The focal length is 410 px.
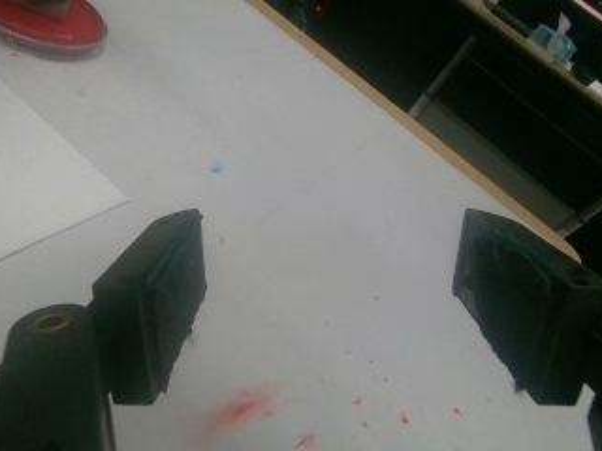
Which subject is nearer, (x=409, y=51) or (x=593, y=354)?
(x=593, y=354)

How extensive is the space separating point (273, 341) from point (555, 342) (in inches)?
5.78

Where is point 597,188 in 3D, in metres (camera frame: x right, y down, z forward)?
(1.071, -0.133, 1.475)

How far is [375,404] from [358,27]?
176.7 centimetres

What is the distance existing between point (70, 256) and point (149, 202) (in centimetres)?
5.3

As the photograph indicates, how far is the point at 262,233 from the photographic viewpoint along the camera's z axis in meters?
0.244

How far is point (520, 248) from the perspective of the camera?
0.076m

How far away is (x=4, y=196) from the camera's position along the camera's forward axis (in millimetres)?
182

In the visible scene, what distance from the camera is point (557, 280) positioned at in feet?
0.218

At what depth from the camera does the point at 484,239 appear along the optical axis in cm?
8.6

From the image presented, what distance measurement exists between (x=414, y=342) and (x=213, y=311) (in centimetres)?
12.4

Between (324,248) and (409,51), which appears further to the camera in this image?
(409,51)

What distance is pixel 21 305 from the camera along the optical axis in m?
0.156

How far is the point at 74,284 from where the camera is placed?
0.560ft

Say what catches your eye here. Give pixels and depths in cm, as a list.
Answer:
- dish (38, 23): 25.2 cm

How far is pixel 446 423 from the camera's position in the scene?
8.47 inches

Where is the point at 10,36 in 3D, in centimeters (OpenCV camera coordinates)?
(-17.8, -11.6, 24.7)

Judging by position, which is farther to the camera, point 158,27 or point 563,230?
point 563,230
